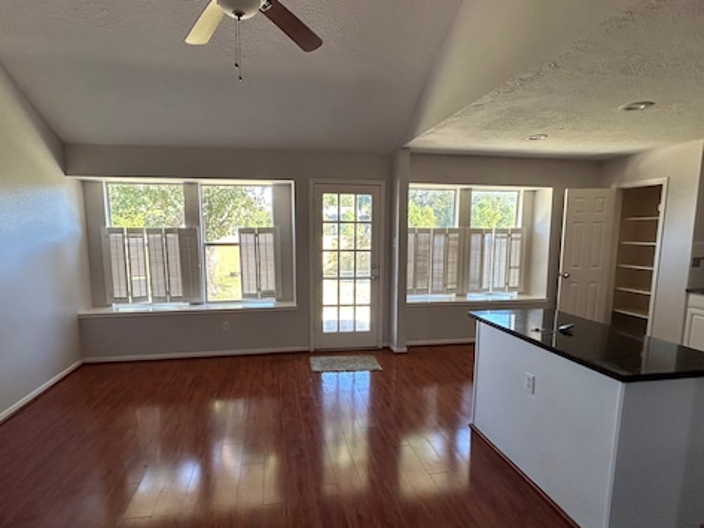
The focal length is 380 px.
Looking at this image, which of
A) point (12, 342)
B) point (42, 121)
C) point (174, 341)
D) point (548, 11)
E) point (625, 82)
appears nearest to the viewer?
point (548, 11)

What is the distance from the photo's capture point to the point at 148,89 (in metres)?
3.30

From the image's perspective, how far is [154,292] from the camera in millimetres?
4396

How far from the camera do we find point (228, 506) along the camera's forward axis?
1.93m

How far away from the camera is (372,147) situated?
14.5 feet

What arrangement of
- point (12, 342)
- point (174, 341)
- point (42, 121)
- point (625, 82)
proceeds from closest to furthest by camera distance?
point (625, 82) < point (12, 342) < point (42, 121) < point (174, 341)

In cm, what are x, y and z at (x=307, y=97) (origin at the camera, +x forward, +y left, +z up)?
(357, 42, 151)

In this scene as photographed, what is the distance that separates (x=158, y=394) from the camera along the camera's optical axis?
10.8 feet

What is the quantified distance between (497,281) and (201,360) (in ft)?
12.8

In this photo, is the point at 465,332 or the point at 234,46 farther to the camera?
the point at 465,332

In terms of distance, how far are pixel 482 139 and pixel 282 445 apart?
10.9 feet

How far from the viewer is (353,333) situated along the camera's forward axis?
4.68 metres

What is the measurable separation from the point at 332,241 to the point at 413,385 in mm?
1881

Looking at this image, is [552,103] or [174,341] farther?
[174,341]

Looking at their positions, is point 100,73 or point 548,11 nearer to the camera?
point 548,11

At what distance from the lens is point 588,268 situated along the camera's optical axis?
16.1ft

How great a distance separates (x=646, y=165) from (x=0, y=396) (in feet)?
21.7

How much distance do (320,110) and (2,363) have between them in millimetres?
3411

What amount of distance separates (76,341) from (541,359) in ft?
14.5

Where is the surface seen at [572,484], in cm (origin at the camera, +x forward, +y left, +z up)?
(190, -109, -110)

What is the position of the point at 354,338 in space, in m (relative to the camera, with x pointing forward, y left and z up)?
(4.68, -0.02, -0.93)

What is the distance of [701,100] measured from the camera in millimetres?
2756

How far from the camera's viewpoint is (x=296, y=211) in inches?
172
